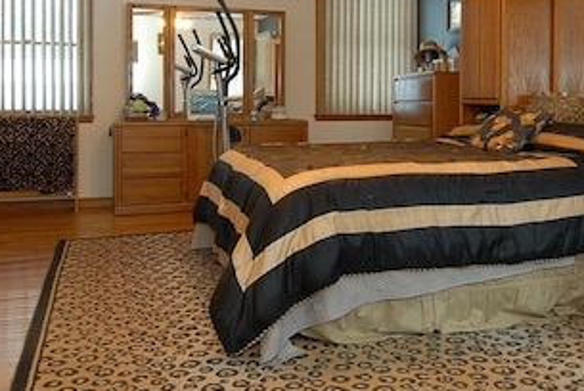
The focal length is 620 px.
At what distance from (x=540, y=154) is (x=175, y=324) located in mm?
2035

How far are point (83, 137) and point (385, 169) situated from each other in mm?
4027

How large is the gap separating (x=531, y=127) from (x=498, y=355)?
151 centimetres

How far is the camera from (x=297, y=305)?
2.39 metres

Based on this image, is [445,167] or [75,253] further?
[75,253]

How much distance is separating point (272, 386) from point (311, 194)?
2.31 feet

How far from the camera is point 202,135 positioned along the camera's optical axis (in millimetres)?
5663

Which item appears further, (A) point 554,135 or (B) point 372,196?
(A) point 554,135

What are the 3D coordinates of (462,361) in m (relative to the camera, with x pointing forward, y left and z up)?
(2.46, -0.65, -0.62)

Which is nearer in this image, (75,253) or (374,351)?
(374,351)

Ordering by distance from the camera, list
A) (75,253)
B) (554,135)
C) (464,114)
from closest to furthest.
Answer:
(554,135) < (75,253) < (464,114)

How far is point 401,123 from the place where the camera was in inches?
230

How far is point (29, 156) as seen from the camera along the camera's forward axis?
5403mm

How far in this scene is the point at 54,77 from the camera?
18.8ft

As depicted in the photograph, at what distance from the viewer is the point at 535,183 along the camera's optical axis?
2.75 metres

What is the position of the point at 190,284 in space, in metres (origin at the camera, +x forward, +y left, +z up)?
(3.46, 0.55, -0.47)

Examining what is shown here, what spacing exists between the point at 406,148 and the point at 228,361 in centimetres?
180

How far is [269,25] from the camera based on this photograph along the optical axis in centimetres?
619

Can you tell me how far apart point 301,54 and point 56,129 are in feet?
8.34

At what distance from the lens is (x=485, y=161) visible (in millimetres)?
2950

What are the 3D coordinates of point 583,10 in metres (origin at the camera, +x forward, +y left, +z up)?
(4.31, -2.11, 1.34)

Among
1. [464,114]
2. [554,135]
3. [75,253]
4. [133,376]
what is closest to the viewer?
[133,376]

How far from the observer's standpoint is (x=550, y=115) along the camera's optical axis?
3.56 meters
